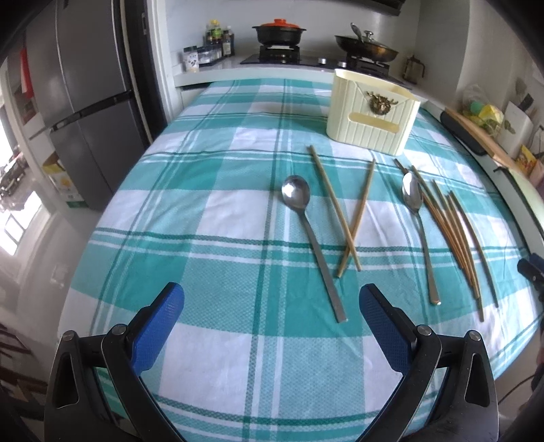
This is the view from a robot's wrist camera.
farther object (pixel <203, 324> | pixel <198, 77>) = Pixel <198, 77>
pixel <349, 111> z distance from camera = 30.7cm
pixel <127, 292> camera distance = 17.9cm
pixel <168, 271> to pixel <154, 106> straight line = 76.1cm
